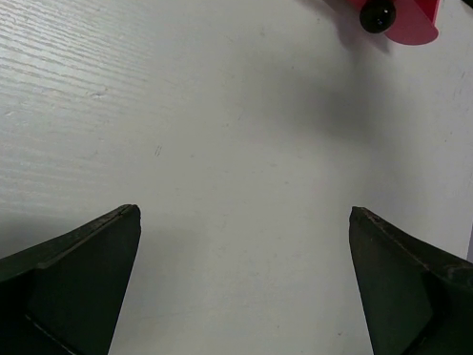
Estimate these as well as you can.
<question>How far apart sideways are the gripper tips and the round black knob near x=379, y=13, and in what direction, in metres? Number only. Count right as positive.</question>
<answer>0.109</answer>
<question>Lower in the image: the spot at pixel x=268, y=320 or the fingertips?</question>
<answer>the spot at pixel x=268, y=320</answer>
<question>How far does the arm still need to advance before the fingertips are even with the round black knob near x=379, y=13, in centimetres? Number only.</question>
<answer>22.6</answer>
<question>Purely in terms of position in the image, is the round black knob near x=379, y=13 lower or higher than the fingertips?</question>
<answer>higher</answer>
